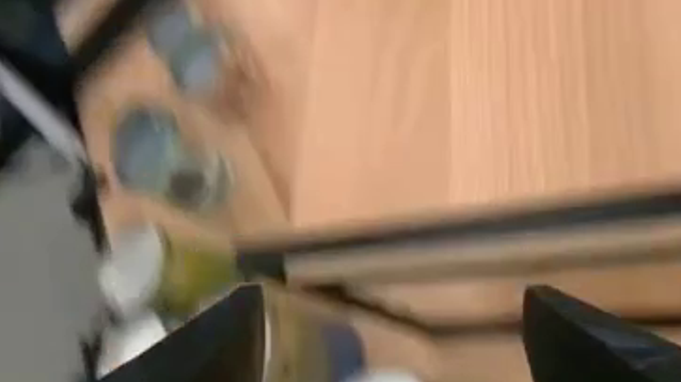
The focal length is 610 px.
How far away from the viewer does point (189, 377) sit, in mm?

Roughly 71 millimeters

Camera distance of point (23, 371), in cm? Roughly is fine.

Roughly 206 centimeters

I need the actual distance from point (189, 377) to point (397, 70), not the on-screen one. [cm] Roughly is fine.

Roughly 23 centimeters

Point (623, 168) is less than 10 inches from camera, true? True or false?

True

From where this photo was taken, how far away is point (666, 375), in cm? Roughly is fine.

Roughly 7 centimeters

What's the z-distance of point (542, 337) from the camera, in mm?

Roughly 97 millimeters

